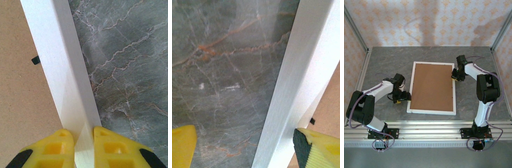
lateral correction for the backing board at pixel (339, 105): right
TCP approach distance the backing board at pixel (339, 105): 4 cm
